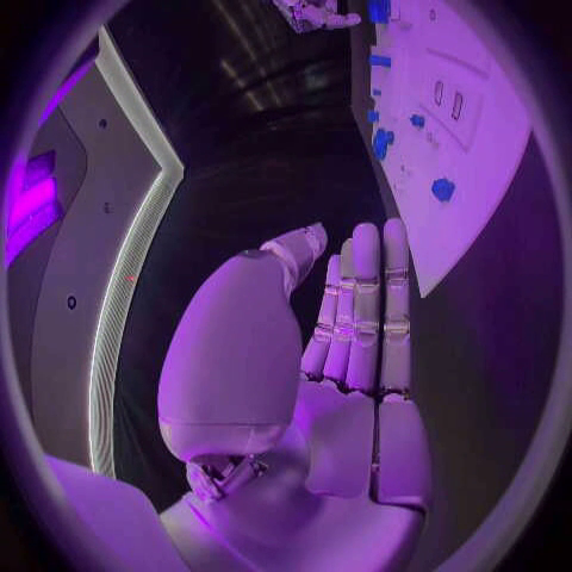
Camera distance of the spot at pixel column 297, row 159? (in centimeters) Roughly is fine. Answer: 103 centimeters
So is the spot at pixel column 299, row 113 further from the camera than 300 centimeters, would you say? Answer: Nope
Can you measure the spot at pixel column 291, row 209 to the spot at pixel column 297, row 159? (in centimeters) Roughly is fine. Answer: 39 centimeters
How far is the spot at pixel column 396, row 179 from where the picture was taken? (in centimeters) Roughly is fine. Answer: 26 centimeters
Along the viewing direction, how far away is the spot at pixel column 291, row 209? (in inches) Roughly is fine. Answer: 36 inches
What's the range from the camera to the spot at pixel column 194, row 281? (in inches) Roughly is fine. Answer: 36 inches
